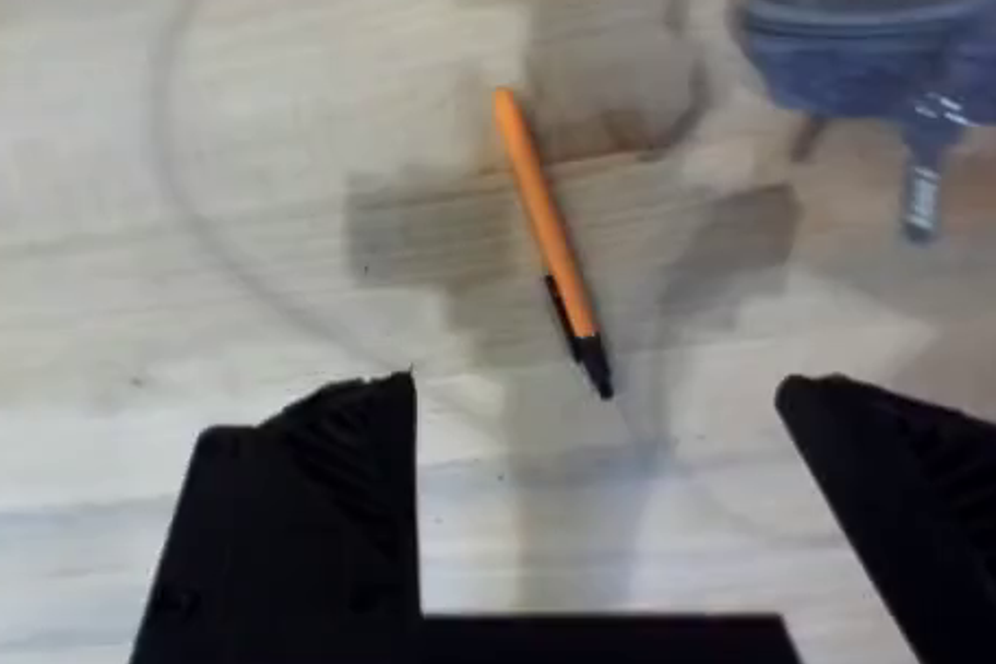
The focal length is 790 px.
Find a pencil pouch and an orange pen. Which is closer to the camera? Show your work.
Pencil pouch: at (938, 33), depth ≈ 23.7 cm
Orange pen: at (564, 282), depth ≈ 34.9 cm
Depths: 23.7 < 34.9
Closer to the camera: pencil pouch
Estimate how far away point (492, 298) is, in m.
0.362
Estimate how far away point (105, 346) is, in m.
0.381
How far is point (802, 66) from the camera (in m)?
0.284
